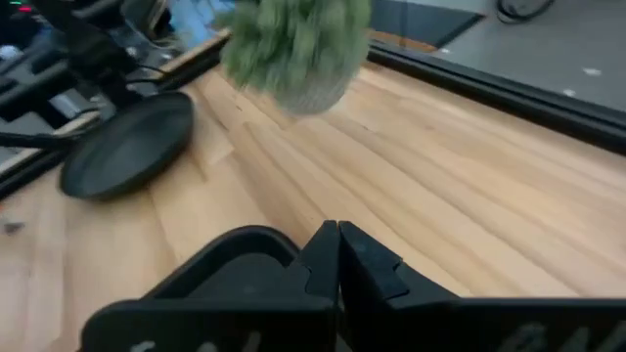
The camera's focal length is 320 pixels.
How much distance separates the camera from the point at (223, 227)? 37.4 centimetres
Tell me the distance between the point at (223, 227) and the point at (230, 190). 5.7 centimetres
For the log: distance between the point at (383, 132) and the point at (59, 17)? 55.9 centimetres
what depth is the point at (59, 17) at 51.7 centimetres
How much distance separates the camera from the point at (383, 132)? 39.0 centimetres
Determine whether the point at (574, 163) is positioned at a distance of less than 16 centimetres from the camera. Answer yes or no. No
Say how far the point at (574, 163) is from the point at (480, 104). 11.7 centimetres
